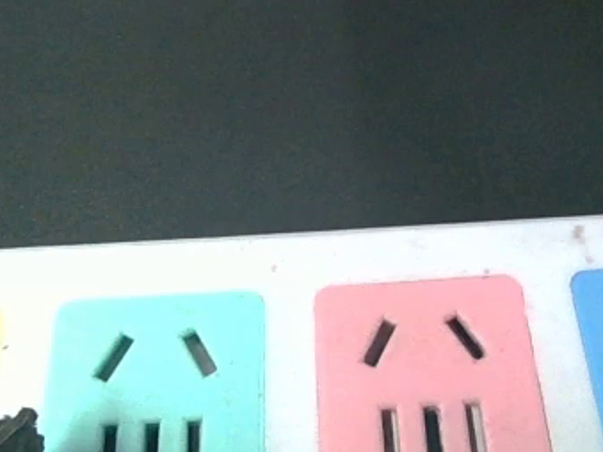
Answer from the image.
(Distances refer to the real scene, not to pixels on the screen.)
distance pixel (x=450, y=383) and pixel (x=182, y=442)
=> 4.1 cm.
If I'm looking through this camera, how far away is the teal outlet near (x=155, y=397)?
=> 10.8 cm.
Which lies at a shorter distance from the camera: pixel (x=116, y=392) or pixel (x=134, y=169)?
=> Pixel (x=116, y=392).
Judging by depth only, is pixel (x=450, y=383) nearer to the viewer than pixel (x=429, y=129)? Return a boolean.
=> True
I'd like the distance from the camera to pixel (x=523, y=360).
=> 10.6 cm.
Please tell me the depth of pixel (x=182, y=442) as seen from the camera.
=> 10.5 cm.
